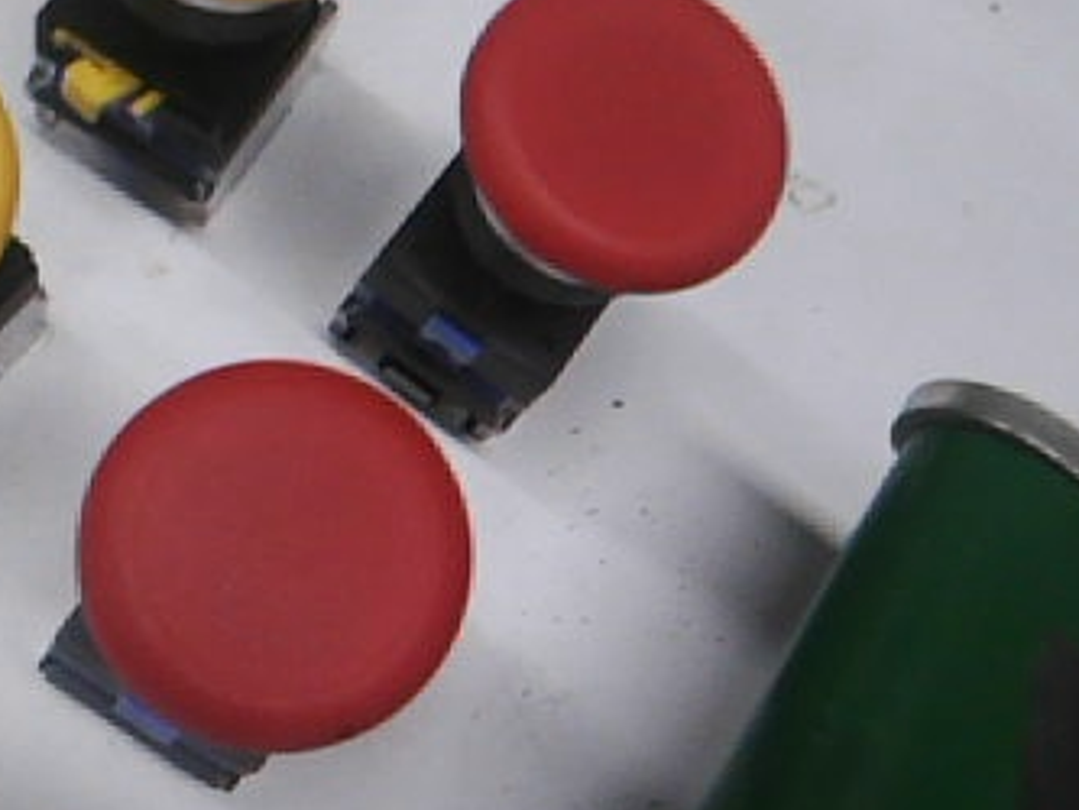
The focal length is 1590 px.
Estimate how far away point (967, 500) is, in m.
0.183
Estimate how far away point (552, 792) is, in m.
0.230
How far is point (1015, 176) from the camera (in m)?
0.278
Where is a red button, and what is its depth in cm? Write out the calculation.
Pixel: (277, 552)
Edge pixels: (79, 555), (471, 555)
Span in pixels = 471 - 79 = 392 px
Physical span ≈ 3.8 cm
Distance = focal length × physical span / span in pixels = 1590 × 3.8 / 392 = 15.4 cm
